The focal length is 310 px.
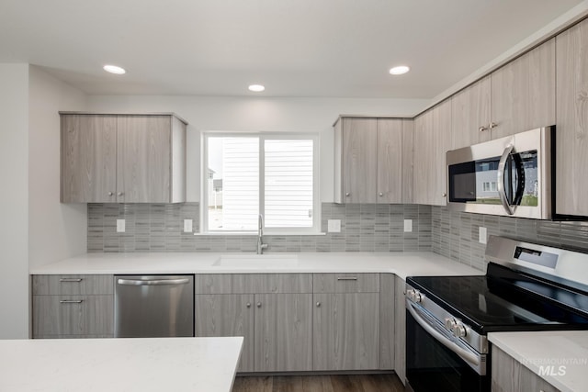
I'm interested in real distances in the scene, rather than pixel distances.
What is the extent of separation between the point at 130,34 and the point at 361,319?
246cm

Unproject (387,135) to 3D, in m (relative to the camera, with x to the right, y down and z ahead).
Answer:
(0.81, -0.53, 2.71)

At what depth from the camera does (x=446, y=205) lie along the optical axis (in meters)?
2.10

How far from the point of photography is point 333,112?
3010 millimetres

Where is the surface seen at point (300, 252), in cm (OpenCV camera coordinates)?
(7, 54, 297)

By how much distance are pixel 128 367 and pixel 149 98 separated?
259cm

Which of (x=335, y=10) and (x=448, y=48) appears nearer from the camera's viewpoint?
(x=335, y=10)

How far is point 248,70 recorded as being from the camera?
92.4 inches

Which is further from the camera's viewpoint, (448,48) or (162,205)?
(162,205)

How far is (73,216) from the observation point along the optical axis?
2740 millimetres

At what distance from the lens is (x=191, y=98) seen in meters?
2.97

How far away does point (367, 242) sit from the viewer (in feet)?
9.90

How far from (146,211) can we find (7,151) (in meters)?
1.07

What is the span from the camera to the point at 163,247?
9.64 feet

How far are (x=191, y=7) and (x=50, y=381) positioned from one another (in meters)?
1.65

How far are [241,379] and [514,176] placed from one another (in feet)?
7.45

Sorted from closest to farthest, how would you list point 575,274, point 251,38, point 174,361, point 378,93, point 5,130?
point 174,361, point 575,274, point 251,38, point 5,130, point 378,93

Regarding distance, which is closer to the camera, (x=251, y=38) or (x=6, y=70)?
(x=251, y=38)

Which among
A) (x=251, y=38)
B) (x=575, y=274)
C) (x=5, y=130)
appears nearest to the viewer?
(x=575, y=274)

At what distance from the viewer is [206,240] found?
116 inches

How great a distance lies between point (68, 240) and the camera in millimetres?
2662

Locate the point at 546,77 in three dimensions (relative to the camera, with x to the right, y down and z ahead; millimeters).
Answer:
(1066, -501, 1316)

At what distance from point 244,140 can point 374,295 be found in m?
1.86
